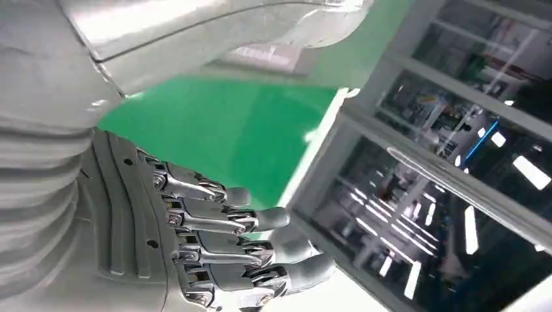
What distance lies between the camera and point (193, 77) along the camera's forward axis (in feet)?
0.967

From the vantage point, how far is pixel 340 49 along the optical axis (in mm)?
475
